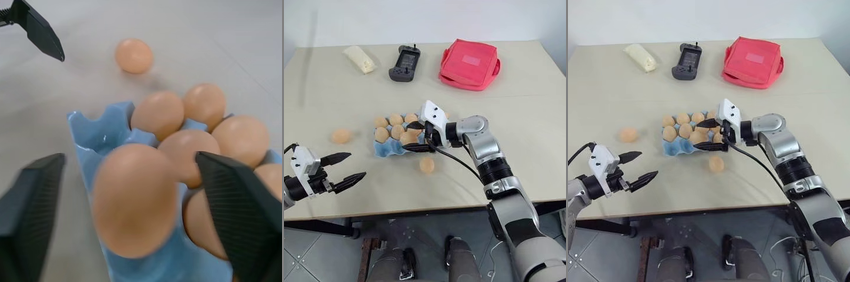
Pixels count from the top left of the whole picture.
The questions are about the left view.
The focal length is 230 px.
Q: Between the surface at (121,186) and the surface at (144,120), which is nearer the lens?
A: The surface at (121,186) is in front.
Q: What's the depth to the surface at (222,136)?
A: Estimated at 18.5 centimeters.
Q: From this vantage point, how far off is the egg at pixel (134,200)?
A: 10.1 centimeters, roughly.
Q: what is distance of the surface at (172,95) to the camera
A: 19.6 centimeters, roughly.
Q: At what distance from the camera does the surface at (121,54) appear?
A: Its depth is about 27.8 centimeters.
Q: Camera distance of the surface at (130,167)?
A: Its depth is about 10.7 centimeters.
